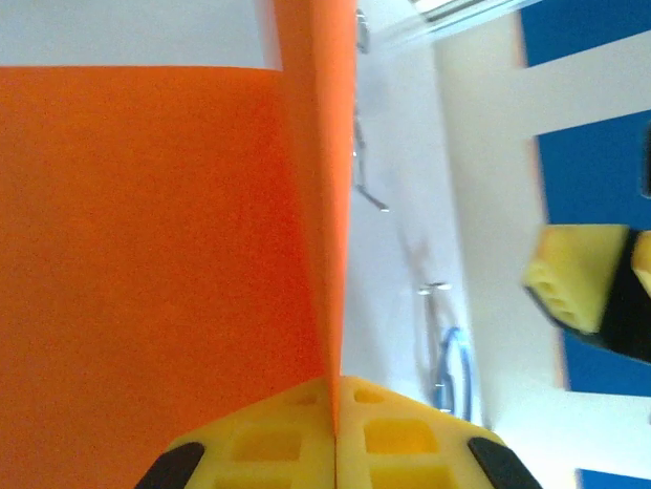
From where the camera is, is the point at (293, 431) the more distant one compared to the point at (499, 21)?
no
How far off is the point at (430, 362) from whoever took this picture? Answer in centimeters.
about 51.0 centimetres
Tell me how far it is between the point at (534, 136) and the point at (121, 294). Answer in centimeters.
about 65.7 centimetres
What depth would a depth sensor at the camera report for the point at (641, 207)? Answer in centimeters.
about 58.4 centimetres
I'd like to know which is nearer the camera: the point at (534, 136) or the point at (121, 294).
the point at (121, 294)
